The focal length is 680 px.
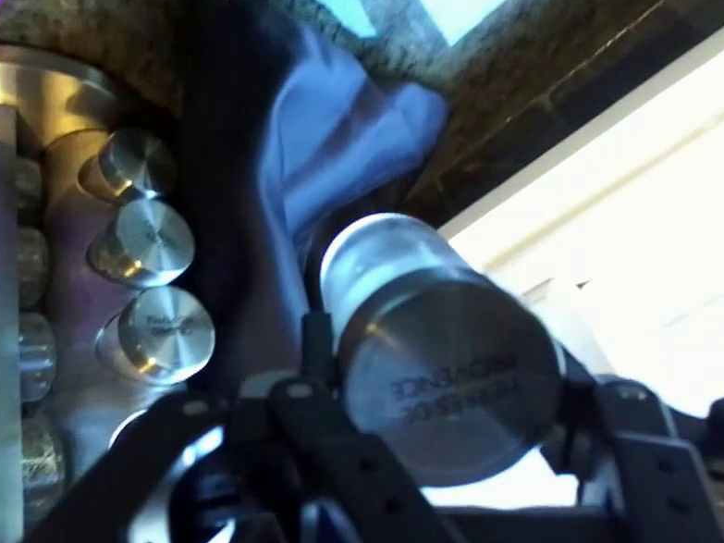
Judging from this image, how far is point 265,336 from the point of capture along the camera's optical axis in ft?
1.237

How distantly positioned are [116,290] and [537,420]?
0.802 ft

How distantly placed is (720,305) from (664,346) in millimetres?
51

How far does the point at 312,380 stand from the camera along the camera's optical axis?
0.414 ft

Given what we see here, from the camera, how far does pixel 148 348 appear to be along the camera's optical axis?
29.3 centimetres

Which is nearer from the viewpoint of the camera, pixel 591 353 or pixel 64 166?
pixel 64 166

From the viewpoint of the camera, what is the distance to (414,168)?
52.2cm

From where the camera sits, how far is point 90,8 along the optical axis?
14.30 inches

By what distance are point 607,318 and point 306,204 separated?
0.256 meters

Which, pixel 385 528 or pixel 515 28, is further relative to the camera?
pixel 515 28

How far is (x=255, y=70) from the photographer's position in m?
0.357

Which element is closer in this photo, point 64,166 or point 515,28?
point 64,166

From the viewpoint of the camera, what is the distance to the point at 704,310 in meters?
0.566

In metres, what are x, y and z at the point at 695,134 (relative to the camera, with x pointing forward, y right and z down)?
(0.494, 0.227, -0.094)

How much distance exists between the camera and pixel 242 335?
377 millimetres

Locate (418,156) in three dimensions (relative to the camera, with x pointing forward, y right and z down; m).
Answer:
(0.504, 0.040, -0.084)

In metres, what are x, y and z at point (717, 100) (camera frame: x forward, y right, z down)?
(0.471, 0.230, -0.111)

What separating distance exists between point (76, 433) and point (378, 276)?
0.198 m

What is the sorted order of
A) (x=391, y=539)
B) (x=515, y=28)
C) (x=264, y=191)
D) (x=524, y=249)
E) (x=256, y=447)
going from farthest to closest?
(x=524, y=249), (x=515, y=28), (x=264, y=191), (x=256, y=447), (x=391, y=539)

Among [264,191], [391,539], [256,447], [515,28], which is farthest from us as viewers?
[515,28]

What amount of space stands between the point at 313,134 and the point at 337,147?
2.7 centimetres

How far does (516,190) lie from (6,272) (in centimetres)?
33.7

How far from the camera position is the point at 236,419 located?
12.1 centimetres
